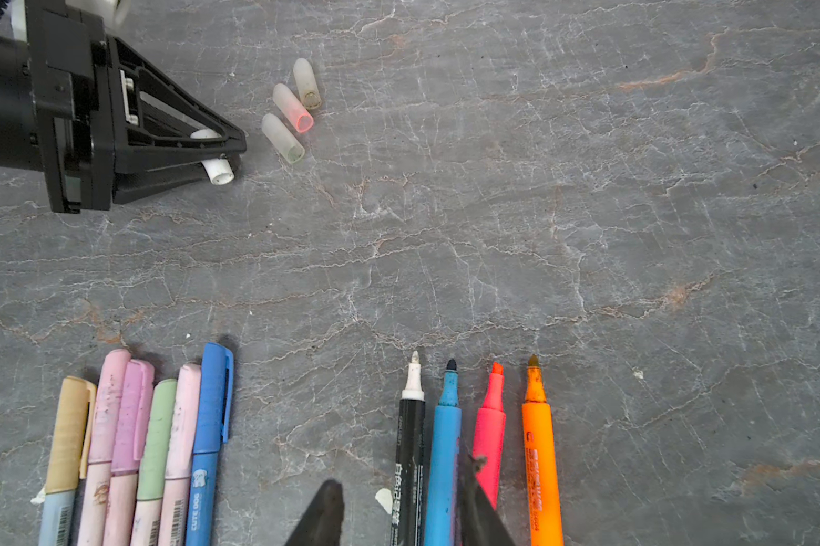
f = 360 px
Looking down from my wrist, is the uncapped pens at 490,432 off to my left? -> no
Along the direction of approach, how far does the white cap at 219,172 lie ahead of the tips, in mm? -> 191 mm
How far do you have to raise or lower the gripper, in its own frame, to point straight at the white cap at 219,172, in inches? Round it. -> up: 2 in
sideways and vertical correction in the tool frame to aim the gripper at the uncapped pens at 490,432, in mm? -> right: 51 mm; down: 55 mm
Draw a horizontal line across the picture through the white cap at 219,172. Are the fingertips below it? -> yes
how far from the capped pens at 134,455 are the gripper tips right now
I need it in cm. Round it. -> 17 cm
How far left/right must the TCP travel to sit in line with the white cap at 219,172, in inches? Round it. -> left: 5 in
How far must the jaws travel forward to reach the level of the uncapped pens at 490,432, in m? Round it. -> 0.08 m
